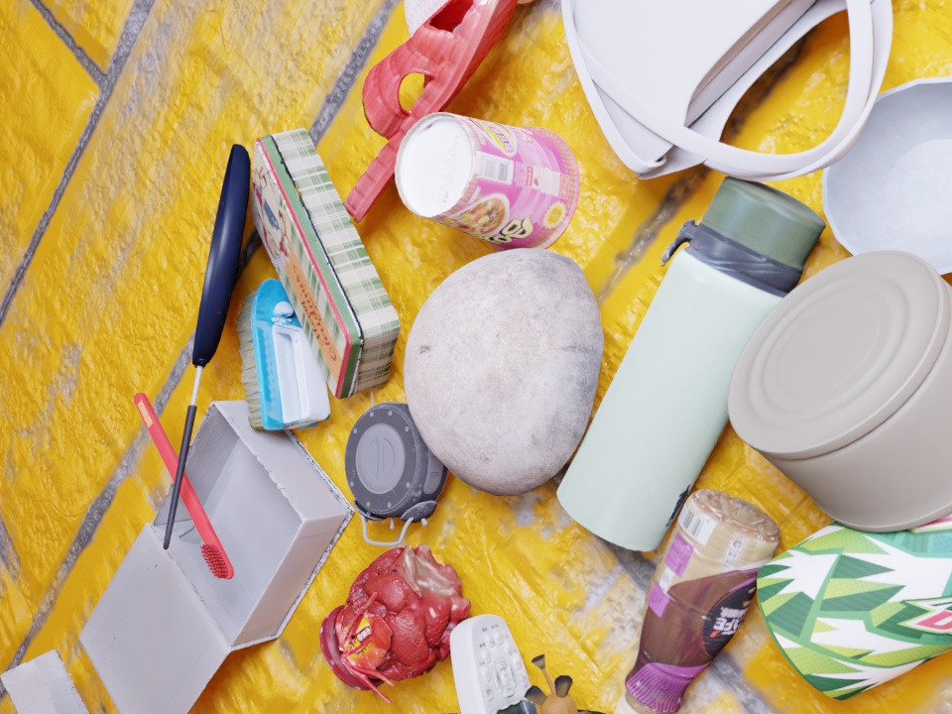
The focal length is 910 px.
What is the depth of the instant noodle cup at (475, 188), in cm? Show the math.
Edge pixels: (394, 180), (580, 180)
Physical span across the view ≈ 13.1 cm
Span in pixels = 580 - 394 = 186 px
Distance from the camera = focal length · physical span / span in pixels = 910 · 13.1 / 186 = 64.1 cm
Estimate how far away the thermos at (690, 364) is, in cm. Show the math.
Edge pixels: (771, 186), (596, 536)
Physical span across the view ≈ 24.2 cm
Span in pixels = √((771 - 596)² + (536 - 186)²) = 391 px
Distance from the camera = focal length · physical span / span in pixels = 910 · 24.2 / 391 = 56.3 cm
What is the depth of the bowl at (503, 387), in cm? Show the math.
Edge pixels: (503, 250), (503, 495)
Physical span across the view ≈ 16.9 cm
Span in pixels = 495 - 250 = 245 px
Distance from the camera = focal length · physical span / span in pixels = 910 · 16.9 / 245 = 62.8 cm
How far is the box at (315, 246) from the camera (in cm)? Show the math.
Edge pixels: (264, 136), (380, 386)
Physical span across the view ≈ 22.5 cm
Span in pixels = √((380 - 264)² + (386 - 136)²) = 276 px
Distance from the camera = focal length · physical span / span in pixels = 910 · 22.5 / 276 = 74.2 cm
